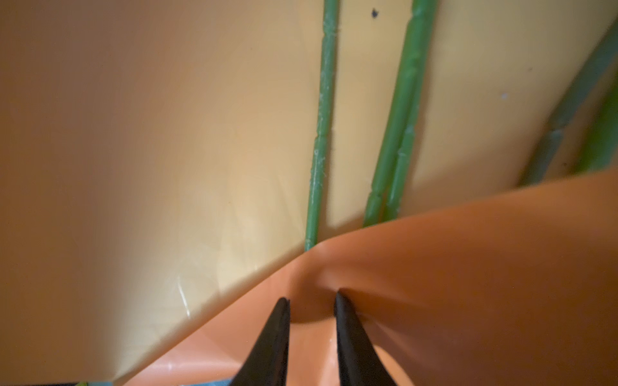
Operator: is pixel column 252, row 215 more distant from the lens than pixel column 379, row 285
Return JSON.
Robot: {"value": true}
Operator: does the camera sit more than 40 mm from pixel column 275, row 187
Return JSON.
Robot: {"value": true}
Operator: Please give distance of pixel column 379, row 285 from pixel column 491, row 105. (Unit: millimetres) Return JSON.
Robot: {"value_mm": 65}
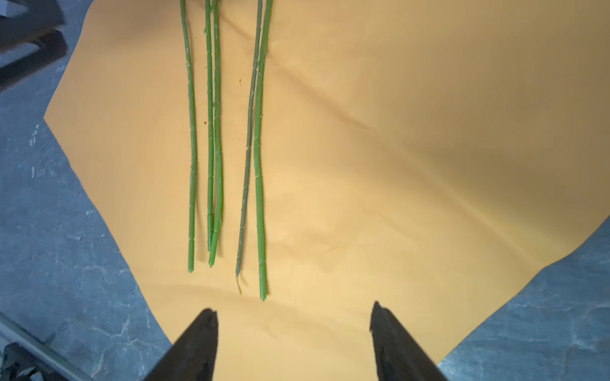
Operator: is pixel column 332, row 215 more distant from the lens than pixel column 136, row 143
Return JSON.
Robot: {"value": false}
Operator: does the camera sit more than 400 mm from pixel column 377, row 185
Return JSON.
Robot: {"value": false}
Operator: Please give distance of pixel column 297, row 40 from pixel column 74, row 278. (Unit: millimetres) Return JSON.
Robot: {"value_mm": 416}
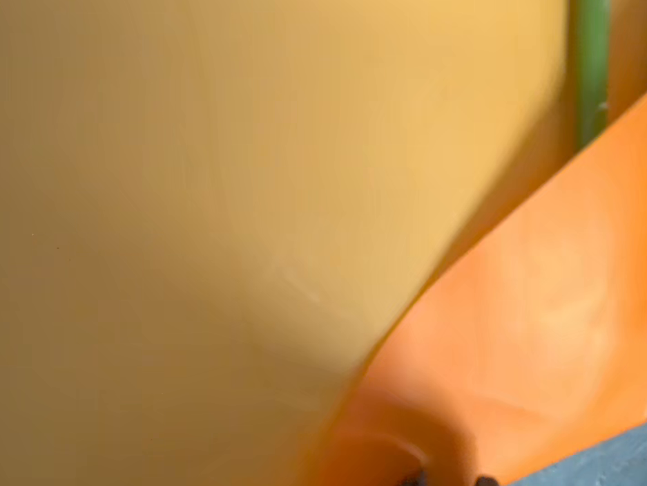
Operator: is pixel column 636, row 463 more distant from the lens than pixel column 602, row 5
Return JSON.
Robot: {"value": true}
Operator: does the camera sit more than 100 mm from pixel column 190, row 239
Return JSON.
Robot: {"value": false}
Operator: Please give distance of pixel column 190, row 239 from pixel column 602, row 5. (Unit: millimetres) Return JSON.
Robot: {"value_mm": 74}
